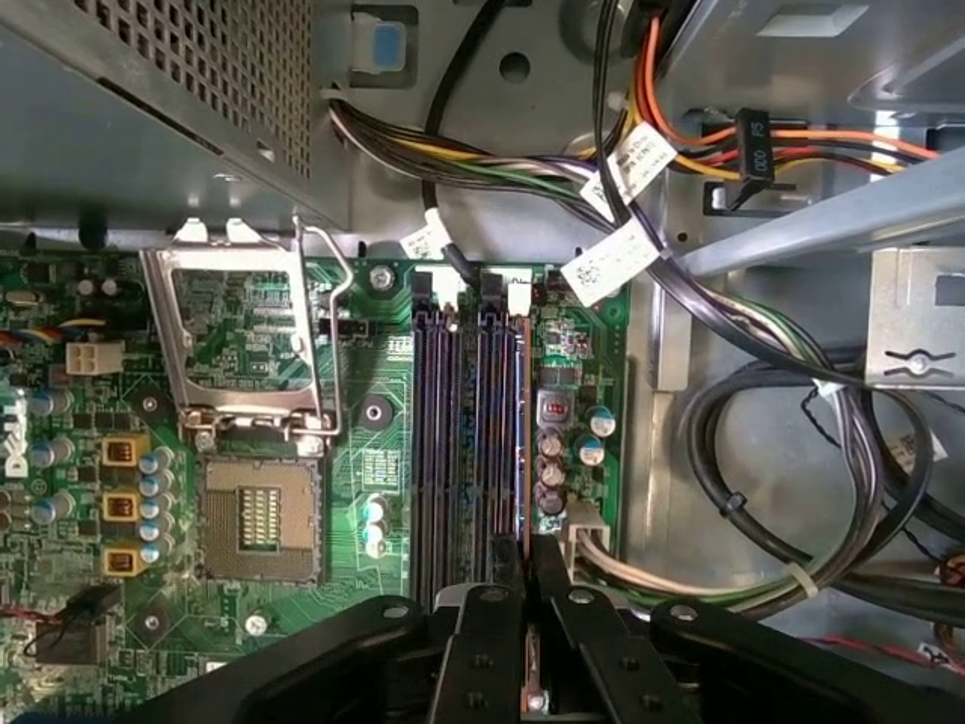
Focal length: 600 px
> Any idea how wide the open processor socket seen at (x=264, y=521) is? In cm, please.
4
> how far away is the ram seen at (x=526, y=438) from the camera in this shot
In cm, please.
19
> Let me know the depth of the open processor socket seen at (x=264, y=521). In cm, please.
20
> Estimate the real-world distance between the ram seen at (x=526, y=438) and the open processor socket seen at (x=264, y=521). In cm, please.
9
